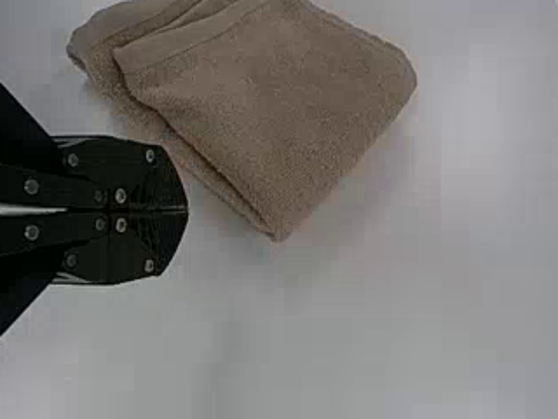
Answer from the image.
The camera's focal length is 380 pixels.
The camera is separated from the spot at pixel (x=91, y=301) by 0.253 metres.
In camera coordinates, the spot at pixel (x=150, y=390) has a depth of 0.241 metres.
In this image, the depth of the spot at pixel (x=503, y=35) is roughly 0.387 metres.
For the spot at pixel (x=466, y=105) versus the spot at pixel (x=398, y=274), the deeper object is the spot at pixel (x=466, y=105).
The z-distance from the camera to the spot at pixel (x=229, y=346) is 0.249 metres.
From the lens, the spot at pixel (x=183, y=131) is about 0.274 metres away.
